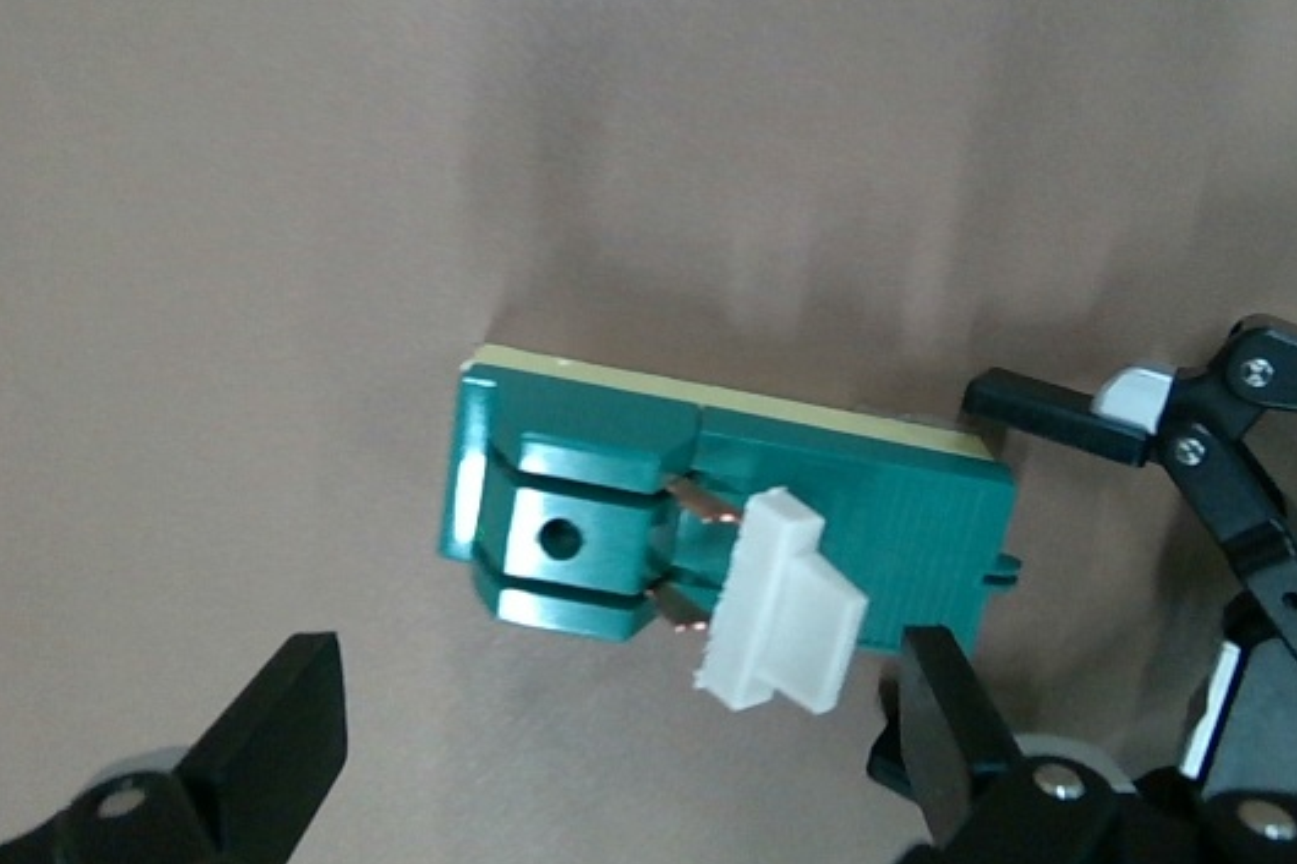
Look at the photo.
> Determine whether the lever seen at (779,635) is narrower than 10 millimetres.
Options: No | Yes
No
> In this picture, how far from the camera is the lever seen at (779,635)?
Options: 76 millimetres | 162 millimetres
162 millimetres
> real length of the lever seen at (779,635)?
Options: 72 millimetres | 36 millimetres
36 millimetres
